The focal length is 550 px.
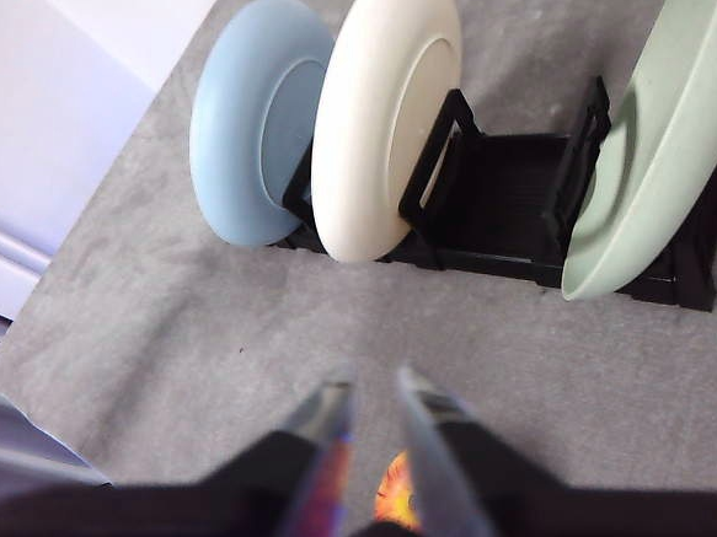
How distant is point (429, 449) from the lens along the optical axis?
0.096 m

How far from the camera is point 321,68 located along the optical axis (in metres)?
0.444

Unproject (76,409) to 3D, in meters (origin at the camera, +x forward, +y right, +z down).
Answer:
(0.605, -0.300, 0.151)

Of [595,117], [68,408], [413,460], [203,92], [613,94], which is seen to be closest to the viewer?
[413,460]

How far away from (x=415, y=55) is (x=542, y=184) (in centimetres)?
14.6

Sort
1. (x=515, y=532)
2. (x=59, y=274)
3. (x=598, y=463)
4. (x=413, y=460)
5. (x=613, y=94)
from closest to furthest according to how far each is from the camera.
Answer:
(x=515, y=532), (x=413, y=460), (x=598, y=463), (x=613, y=94), (x=59, y=274)

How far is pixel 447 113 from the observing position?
0.392 metres

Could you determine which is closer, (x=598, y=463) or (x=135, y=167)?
(x=598, y=463)

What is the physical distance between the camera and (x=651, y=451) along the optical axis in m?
0.285

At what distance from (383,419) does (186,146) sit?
0.527 metres

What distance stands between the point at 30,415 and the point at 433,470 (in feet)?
2.288

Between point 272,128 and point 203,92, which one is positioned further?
point 272,128

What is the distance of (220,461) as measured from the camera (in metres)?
0.451

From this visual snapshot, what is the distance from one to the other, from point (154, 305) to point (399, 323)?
1.067 ft

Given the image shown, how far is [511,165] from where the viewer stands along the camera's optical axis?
425 millimetres

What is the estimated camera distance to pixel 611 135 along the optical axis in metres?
0.365

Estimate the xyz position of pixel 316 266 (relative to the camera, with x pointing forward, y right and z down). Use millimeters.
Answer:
(502, -38, -2)

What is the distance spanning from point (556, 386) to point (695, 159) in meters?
0.171

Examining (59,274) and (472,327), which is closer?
(472,327)

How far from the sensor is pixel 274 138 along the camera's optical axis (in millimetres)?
423

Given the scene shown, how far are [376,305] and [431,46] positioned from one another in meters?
0.197

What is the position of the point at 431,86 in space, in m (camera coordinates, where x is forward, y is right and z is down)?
(0.356, 0.047, -0.117)

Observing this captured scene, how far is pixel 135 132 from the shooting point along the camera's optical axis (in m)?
0.889
